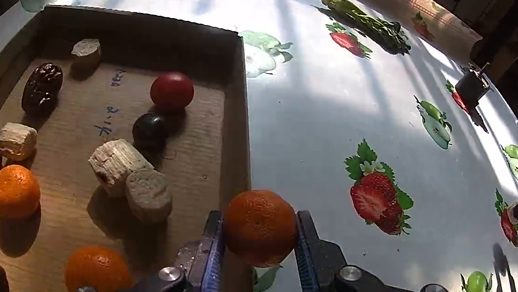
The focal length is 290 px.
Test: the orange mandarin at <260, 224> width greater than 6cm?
No
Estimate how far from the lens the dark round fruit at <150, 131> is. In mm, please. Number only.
171
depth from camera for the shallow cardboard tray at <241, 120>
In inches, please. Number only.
7.4
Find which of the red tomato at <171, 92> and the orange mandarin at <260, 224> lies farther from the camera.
red tomato
